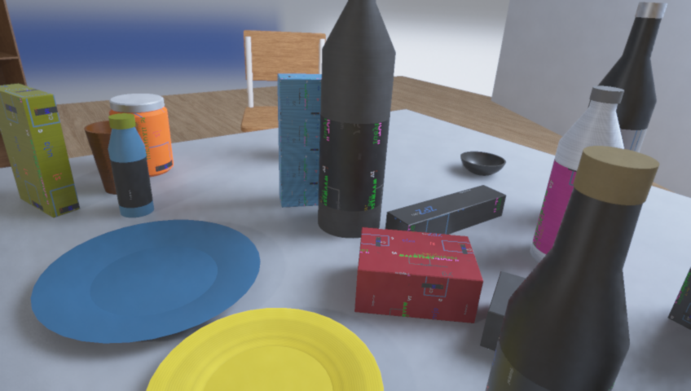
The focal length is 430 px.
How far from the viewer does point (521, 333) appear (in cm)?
22.3

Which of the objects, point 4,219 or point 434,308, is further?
point 4,219

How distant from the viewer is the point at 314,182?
0.639 m

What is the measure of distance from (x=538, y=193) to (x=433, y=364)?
1.524ft

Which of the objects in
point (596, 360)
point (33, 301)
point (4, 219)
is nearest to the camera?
point (596, 360)

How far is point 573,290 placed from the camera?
8.13 inches

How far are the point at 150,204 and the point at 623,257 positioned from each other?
1.868 feet

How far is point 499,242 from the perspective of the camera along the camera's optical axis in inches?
22.94

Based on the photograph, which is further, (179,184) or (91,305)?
(179,184)

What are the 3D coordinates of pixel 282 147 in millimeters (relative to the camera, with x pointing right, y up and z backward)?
(-88, 67, -606)

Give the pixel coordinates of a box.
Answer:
[37, 149]

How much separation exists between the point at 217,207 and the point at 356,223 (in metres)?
0.214

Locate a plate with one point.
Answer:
[145,281]

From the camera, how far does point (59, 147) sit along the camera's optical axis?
1.854 feet

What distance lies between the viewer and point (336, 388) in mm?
347

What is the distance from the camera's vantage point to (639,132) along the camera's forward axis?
567mm

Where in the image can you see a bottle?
(578,285)

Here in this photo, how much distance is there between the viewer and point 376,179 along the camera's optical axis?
55.0 centimetres

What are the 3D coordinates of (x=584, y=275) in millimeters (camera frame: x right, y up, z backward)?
(112, -38, -204)

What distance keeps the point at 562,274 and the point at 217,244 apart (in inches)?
16.06
